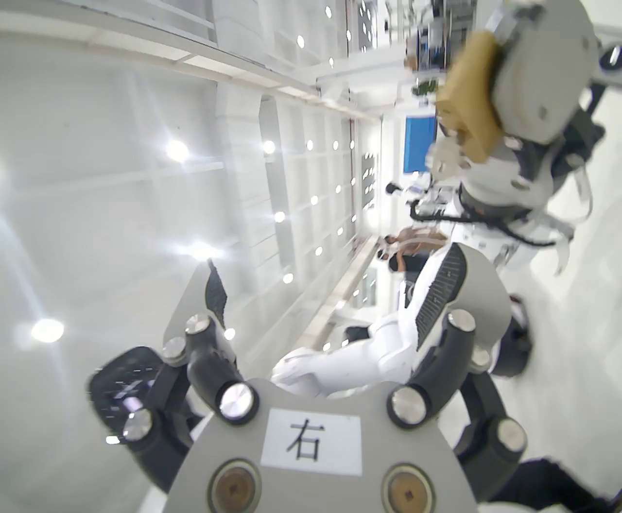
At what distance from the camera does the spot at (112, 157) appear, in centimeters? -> 321.9 cm
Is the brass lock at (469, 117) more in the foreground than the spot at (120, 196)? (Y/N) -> Y
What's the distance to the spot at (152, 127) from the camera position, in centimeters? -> 359.4 cm
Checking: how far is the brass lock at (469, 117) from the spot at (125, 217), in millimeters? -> 4524 mm
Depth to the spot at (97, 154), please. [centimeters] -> 308.1 cm
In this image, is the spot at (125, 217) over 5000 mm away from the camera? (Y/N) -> N
